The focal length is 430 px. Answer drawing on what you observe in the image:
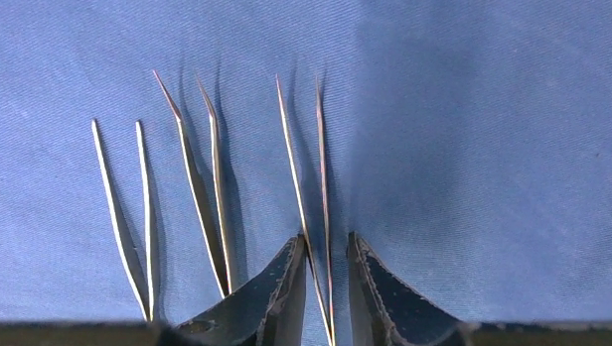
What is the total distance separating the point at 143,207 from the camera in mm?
154

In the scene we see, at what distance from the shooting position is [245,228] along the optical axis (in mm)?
152

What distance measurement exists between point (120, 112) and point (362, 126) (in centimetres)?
7.7

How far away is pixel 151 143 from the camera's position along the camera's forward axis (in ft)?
0.47

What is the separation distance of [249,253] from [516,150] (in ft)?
0.32

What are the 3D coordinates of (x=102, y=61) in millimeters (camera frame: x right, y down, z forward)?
(-61, -34, 135)

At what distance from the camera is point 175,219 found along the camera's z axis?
0.15 meters

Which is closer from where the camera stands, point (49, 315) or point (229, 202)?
point (229, 202)

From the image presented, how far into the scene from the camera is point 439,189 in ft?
0.45

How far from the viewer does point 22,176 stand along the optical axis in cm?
15.5

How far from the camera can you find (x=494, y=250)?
14.3 centimetres

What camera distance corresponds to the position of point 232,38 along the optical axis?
128 mm

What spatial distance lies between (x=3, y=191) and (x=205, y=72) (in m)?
0.09

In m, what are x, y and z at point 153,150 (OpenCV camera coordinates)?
(-0.050, -0.007, 0.145)

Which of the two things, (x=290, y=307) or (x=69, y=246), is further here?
(x=69, y=246)

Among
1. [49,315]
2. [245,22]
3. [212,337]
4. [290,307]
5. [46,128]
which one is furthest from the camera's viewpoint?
[49,315]

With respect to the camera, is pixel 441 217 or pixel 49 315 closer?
pixel 441 217

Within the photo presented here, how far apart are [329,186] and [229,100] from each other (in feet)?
0.14

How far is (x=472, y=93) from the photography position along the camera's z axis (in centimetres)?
12.5

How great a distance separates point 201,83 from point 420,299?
0.297ft

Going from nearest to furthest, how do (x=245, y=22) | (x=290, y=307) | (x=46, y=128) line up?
(x=290, y=307), (x=245, y=22), (x=46, y=128)

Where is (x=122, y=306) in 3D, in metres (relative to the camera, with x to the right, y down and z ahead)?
(-0.073, 0.054, 0.173)
